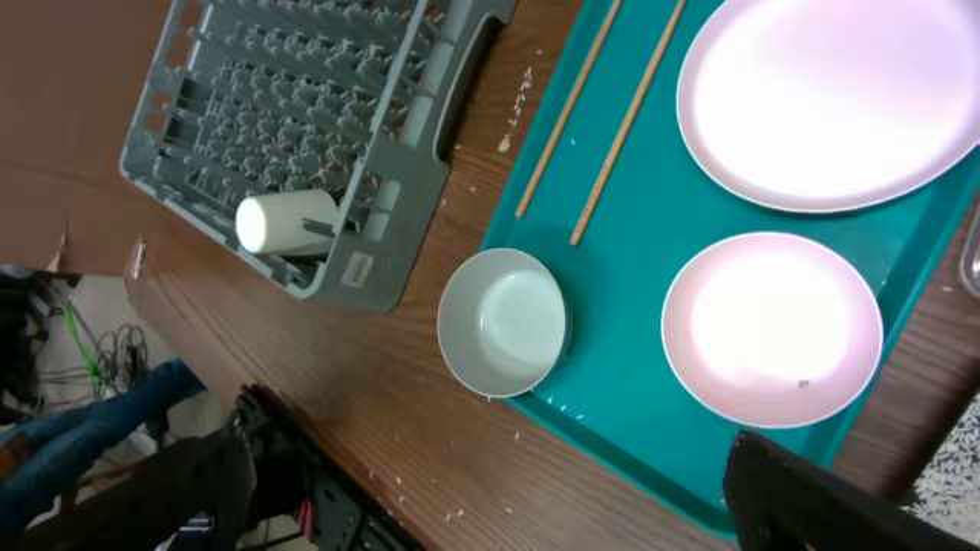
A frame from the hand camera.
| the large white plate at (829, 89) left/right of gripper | right |
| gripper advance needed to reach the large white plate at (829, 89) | 0.289 meters |
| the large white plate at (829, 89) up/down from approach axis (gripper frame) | up 0.046 meters |
